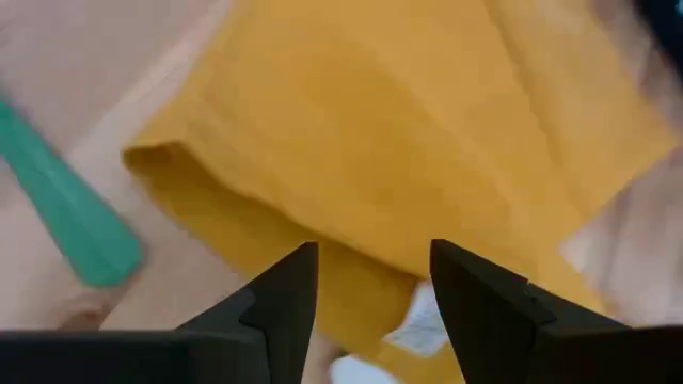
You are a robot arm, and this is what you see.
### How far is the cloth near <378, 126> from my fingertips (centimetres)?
8.0cm.

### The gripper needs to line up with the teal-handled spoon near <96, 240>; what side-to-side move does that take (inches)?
3.7in left.

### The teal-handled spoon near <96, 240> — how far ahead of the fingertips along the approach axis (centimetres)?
0.7cm.

